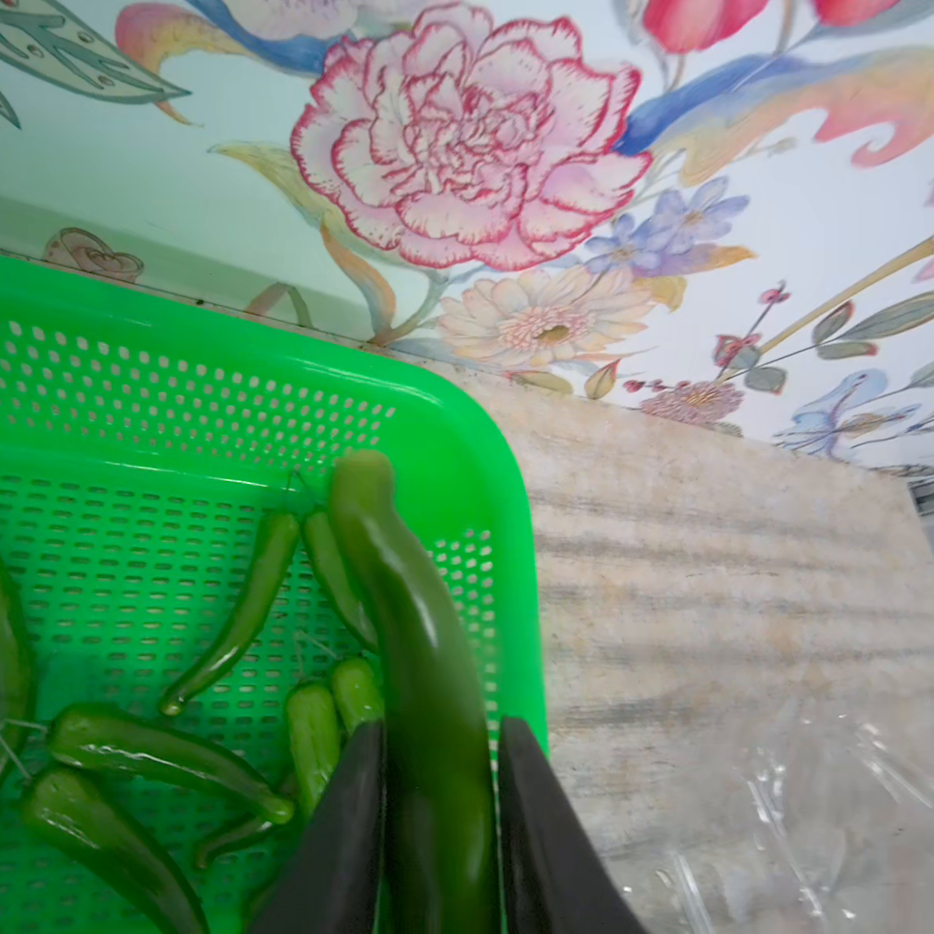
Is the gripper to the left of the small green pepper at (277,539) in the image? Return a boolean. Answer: false
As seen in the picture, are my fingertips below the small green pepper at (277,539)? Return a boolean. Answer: true
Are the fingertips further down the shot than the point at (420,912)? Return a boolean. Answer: false
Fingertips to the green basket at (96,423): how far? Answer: approx. 23.1 cm
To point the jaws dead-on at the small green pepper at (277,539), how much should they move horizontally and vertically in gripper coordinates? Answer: 8.5 cm to the left, 6.8 cm down
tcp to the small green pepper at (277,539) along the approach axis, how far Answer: approx. 15.7 cm
